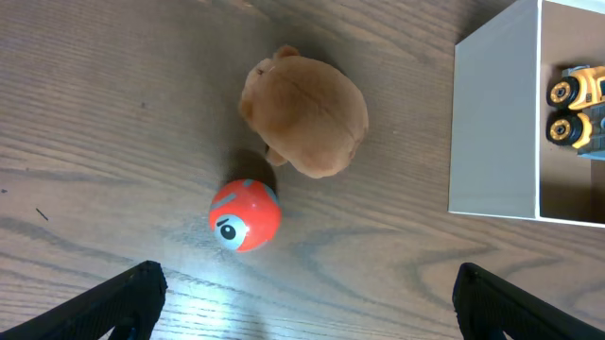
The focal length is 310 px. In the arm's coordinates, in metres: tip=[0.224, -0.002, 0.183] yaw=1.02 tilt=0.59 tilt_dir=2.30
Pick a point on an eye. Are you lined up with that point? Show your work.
Eye: pixel (230, 230)
Spot straight below the gripper: (267, 233)
Gap right in the picture ≈ -0.028 m
Gap up in the picture ≈ 0.003 m
Picture right, in the arm's axes = (cos(yaw), sin(yaw)) = (cos(1.02), sin(1.02)) = (0.523, 0.852)
Picture up, in the arm's axes = (-sin(yaw), cos(yaw)) = (-0.852, 0.523)
Move = gap right * picture right + gap up * picture up = -0.028 * (0.523, 0.852) + 0.003 * (-0.852, 0.523) = (-0.017, -0.022) m
Goal = tip + move = (0.224, -0.002) + (-0.017, -0.022) = (0.207, -0.024) m
Distance to move = sqrt((-0.017)^2 + (-0.022)^2) = 0.028 m
Lined up (within 0.02 m)? 0.028 >= 0.02, so no
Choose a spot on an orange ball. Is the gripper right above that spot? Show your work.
Orange ball: pixel (244, 216)
Spot straight below the gripper: (267, 233)
Gap right in the picture ≈ -0.018 m
Gap up in the picture ≈ 0.014 m
Picture right, in the arm's axes = (cos(yaw), sin(yaw)) = (cos(1.02), sin(1.02)) = (0.523, 0.852)
Picture up, in the arm's axes = (-sin(yaw), cos(yaw)) = (-0.852, 0.523)
Move = gap right * picture right + gap up * picture up = -0.018 * (0.523, 0.852) + 0.014 * (-0.852, 0.523) = (-0.021, -0.008) m
Goal = tip + move = (0.224, -0.002) + (-0.021, -0.008) = (0.203, -0.010) m
Distance to move = sqrt((-0.021)^2 + (-0.008)^2) = 0.022 m
Lined up (within 0.02 m)? 0.022 >= 0.02, so no
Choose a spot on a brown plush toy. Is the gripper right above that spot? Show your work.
Brown plush toy: pixel (303, 109)
Spot straight below the gripper: (267, 233)
Gap right in the picture ≈ 0.022 m
Gap up in the picture ≈ 0.092 m
Picture right, in the arm's axes = (cos(yaw), sin(yaw)) = (cos(1.02), sin(1.02)) = (0.523, 0.852)
Picture up, in the arm's axes = (-sin(yaw), cos(yaw)) = (-0.852, 0.523)
Move = gap right * picture right + gap up * picture up = 0.022 * (0.523, 0.852) + 0.092 * (-0.852, 0.523) = (-0.067, 0.067) m
Goal = tip + move = (0.224, -0.002) + (-0.067, 0.067) = (0.157, 0.065) m
Distance to move = sqrt((-0.067)^2 + 0.067^2) = 0.095 m
Lined up (within 0.02 m)? 0.095 >= 0.02, so no
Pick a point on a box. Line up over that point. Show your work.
Box: pixel (520, 178)
Spot straight below the gripper: (267, 233)
Gap right in the picture ≈ 0.188 m
Gap up in the picture ≈ 0.045 m
Picture right, in the arm's axes = (cos(yaw), sin(yaw)) = (cos(1.02), sin(1.02)) = (0.523, 0.852)
Picture up, in the arm's axes = (-sin(yaw), cos(yaw)) = (-0.852, 0.523)
Move = gap right * picture right + gap up * picture up = 0.188 * (0.523, 0.852) + 0.045 * (-0.852, 0.523) = (0.060, 0.184) m
Goal = tip + move = (0.224, -0.002) + (0.060, 0.184) = (0.284, 0.182) m
Distance to move = sqrt(0.060^2 + 0.184^2) = 0.194 m
Lined up before moving (within 0.02 m)? 0.194 >= 0.02, so no
